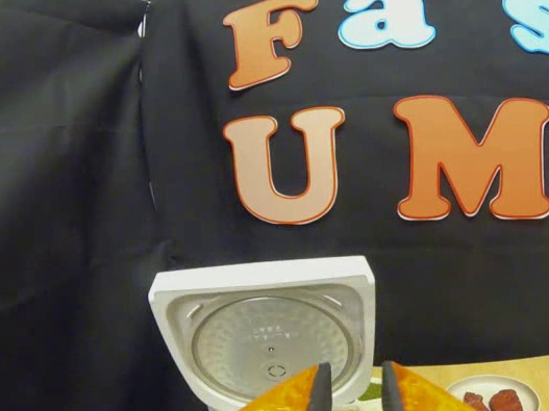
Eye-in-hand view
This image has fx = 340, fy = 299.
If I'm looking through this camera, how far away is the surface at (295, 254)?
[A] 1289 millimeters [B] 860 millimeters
B
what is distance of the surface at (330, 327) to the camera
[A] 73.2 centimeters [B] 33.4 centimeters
B
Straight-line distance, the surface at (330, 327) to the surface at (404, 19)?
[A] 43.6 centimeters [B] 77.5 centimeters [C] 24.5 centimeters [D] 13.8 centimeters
B
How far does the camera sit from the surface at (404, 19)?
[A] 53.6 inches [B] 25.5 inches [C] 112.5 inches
B
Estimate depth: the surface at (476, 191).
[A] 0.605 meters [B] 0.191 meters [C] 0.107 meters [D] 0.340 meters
A
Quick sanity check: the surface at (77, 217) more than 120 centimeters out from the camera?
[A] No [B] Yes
A
